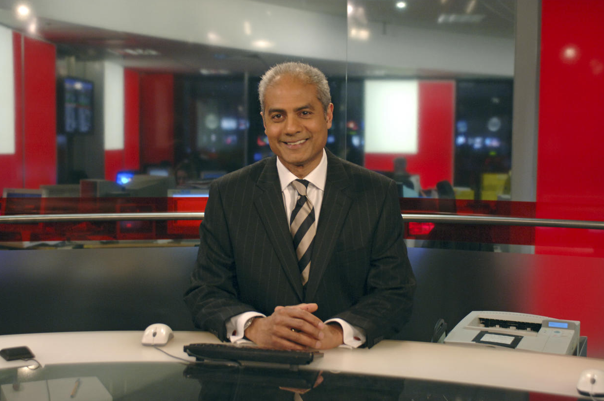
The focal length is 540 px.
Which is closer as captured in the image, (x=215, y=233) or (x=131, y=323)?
(x=215, y=233)

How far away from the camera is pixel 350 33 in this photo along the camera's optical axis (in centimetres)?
403

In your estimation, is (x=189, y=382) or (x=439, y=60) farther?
(x=439, y=60)

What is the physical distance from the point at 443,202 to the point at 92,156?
105 inches

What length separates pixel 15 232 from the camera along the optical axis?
308 cm

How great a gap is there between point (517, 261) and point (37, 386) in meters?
2.54

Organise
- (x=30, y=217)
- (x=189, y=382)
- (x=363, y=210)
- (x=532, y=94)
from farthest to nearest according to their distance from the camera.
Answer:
(x=532, y=94), (x=30, y=217), (x=363, y=210), (x=189, y=382)

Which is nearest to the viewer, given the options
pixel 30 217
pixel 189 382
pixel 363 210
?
pixel 189 382

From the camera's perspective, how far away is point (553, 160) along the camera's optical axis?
3.44 m

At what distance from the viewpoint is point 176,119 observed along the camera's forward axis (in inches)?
169

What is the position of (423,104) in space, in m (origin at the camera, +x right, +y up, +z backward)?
(0.89, 0.71, -3.99)

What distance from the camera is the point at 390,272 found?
4.93 feet

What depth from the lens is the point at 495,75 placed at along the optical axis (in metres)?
3.83

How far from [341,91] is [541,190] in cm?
159

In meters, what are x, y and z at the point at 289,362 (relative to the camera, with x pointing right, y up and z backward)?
(-0.03, -0.33, -1.11)

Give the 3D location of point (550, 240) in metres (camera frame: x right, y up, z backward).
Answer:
(1.48, -0.24, -3.23)

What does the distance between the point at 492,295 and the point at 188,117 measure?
2.63 metres

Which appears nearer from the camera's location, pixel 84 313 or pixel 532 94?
pixel 84 313

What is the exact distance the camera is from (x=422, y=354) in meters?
1.21

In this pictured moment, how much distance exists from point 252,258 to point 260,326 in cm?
26

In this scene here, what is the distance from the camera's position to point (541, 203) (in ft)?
11.0

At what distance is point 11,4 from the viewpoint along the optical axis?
398 centimetres

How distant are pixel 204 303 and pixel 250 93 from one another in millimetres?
3084
